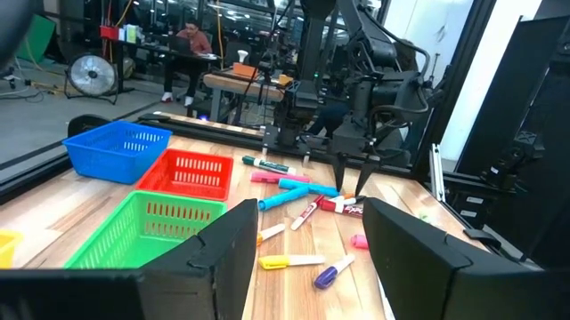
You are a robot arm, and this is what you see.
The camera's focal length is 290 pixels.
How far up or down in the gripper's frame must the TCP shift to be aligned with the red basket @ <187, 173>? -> 133 millimetres down.
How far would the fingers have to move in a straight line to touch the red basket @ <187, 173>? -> 430 millimetres.
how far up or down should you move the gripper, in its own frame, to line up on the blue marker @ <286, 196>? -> 171 millimetres down.
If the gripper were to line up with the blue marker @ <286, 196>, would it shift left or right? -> Left.
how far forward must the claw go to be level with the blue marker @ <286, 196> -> 354 millimetres.
